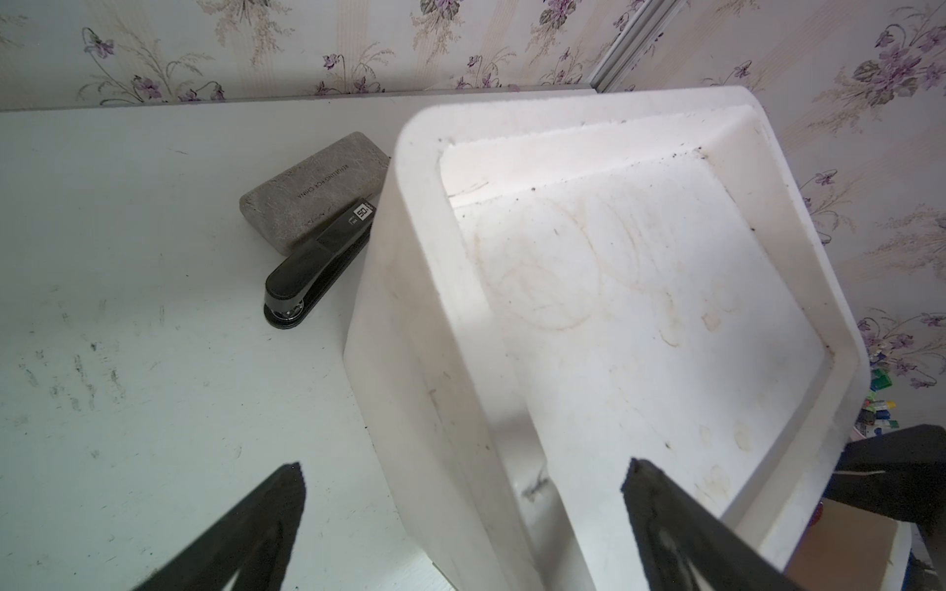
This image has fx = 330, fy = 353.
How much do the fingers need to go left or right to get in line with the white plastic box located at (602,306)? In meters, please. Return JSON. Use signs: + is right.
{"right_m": 0.063}
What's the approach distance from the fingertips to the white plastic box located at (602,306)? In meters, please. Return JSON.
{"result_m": 0.074}
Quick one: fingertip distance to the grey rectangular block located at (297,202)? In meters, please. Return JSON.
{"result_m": 0.327}
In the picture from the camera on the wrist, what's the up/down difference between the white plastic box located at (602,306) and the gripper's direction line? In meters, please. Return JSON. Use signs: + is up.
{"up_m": 0.012}
